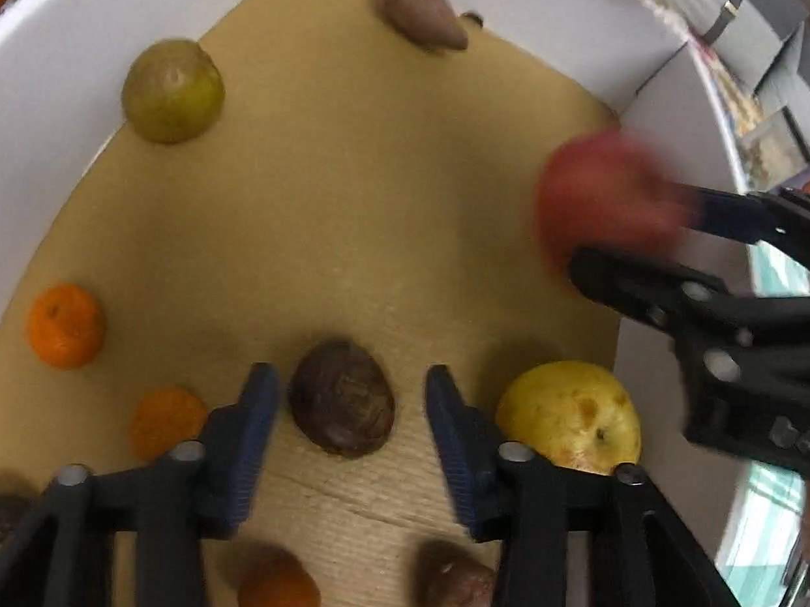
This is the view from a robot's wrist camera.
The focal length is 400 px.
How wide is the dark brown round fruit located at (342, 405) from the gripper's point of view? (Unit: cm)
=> Around 4.0 cm, I'd say.
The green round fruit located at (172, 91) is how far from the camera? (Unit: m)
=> Estimated at 0.145 m.
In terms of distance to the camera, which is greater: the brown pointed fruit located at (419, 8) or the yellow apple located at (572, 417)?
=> The brown pointed fruit is more distant.
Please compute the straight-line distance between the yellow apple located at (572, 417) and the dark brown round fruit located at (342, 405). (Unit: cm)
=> Roughly 8.3 cm in a straight line.
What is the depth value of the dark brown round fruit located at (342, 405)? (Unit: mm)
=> I'd say 120 mm.
